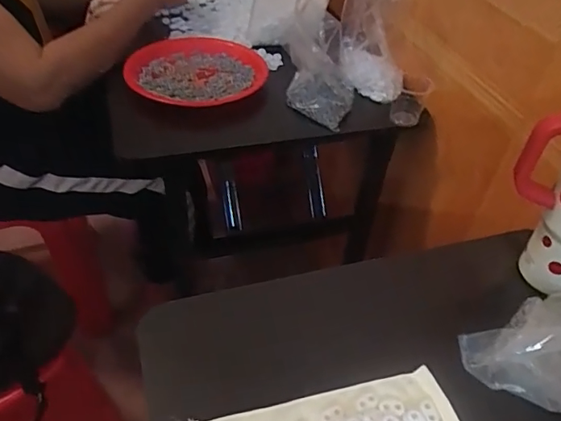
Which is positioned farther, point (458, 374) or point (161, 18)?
point (161, 18)

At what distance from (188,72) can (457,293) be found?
59.0cm

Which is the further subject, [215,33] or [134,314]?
[134,314]

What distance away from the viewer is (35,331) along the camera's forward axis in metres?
0.751

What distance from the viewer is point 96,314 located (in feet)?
4.612

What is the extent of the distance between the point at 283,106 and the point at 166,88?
0.201 m

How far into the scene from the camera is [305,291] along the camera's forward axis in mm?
527

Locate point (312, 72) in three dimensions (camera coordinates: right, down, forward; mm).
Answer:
(52, -225, 797)

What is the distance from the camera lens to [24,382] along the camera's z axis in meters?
0.707

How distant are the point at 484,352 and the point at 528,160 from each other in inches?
7.48

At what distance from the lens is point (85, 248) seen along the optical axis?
1.249 metres

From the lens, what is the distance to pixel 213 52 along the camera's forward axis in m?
0.946

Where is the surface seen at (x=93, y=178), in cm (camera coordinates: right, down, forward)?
(-37.3, -6.4, 97.9)

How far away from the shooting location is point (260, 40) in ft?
3.184

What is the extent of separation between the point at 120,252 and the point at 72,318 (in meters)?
0.490

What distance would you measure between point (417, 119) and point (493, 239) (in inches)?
10.44

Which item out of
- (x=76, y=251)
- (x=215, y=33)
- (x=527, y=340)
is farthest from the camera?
(x=76, y=251)

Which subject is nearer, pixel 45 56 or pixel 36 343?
pixel 36 343

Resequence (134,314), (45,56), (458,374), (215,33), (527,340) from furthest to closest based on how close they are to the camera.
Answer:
(134,314) > (215,33) > (45,56) > (458,374) > (527,340)

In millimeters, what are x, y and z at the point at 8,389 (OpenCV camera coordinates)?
(-389, 257, 701)

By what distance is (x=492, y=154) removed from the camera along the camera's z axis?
0.704 metres

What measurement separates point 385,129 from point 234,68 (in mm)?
298

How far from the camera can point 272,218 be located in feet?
3.424
